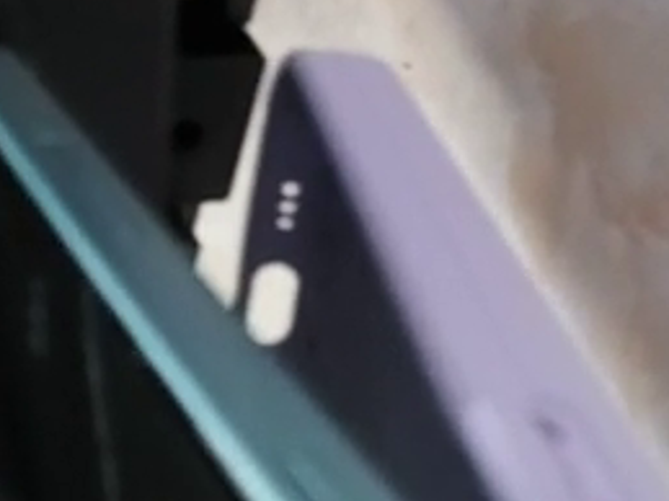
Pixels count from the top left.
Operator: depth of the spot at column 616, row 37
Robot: 216 millimeters
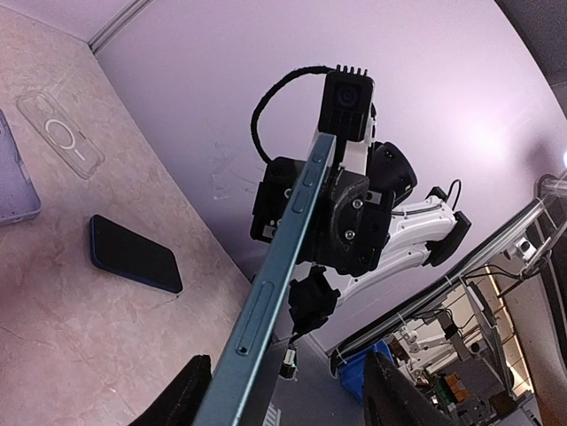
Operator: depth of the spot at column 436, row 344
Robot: 1119 millimeters
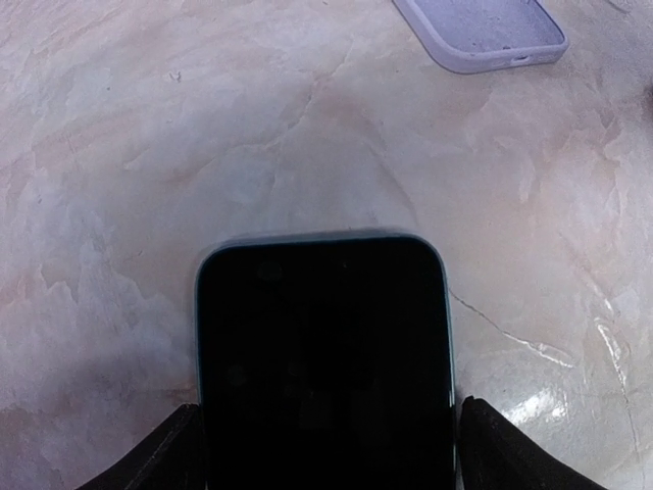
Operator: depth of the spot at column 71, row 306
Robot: 106 millimeters
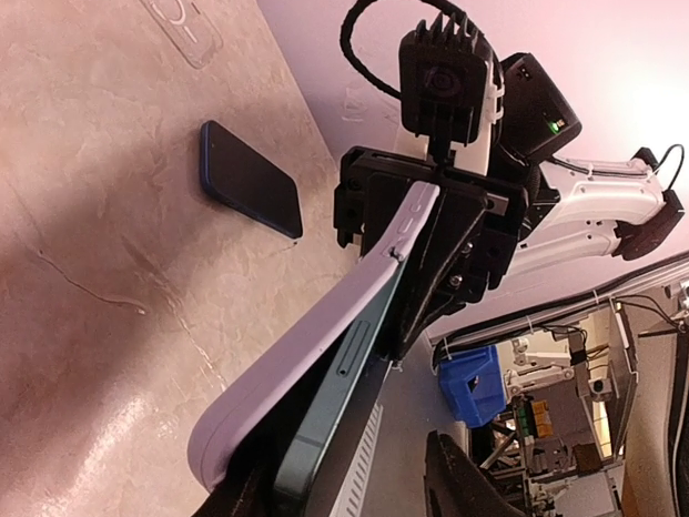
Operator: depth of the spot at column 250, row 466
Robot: 76 millimeters
